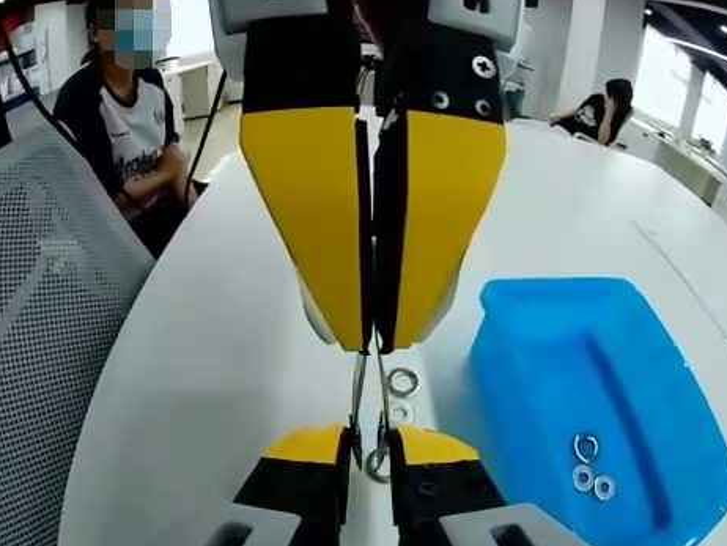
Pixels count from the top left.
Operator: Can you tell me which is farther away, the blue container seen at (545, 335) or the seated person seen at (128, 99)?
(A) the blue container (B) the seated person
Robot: (B) the seated person
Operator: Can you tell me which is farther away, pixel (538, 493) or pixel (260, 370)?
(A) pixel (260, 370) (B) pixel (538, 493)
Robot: (A) pixel (260, 370)
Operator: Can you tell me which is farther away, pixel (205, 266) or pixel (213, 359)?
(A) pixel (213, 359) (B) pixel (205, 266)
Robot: (B) pixel (205, 266)
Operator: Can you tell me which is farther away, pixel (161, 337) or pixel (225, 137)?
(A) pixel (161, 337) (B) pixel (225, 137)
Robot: (B) pixel (225, 137)
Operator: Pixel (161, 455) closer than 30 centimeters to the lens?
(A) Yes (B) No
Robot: (A) Yes
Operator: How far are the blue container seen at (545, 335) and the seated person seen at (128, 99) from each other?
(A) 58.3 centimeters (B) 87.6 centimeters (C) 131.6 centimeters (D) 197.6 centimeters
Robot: (B) 87.6 centimeters
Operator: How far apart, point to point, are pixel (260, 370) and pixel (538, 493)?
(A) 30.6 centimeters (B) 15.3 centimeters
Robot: (B) 15.3 centimeters
